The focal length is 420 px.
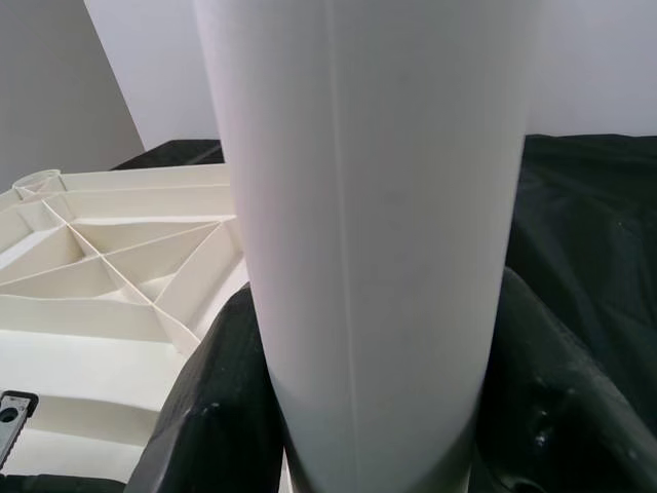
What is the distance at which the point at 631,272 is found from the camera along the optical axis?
10.56 inches

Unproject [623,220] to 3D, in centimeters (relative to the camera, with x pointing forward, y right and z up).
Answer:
(32.0, 23.0, 1.8)

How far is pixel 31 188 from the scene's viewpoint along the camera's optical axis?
436mm

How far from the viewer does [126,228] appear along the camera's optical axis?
368 mm

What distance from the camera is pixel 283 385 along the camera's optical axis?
0.060 meters

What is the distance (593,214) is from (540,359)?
339 millimetres

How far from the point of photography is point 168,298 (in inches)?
10.75

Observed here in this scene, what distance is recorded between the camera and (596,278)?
0.268 metres

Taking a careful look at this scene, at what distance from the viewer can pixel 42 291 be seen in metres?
0.286

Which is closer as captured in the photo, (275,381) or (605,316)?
(275,381)

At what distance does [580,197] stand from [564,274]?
0.128 meters

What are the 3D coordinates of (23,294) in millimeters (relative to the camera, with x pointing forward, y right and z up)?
(281, -210, -35)

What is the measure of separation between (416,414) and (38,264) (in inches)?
14.81

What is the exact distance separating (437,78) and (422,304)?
0.027m

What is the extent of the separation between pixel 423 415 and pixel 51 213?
445 mm

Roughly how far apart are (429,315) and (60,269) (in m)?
0.315

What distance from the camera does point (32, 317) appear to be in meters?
0.276

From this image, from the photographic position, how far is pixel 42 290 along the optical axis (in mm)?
286

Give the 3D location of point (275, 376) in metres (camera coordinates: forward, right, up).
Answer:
(0.060, -0.008, -0.020)

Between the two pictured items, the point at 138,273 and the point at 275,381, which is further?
the point at 138,273
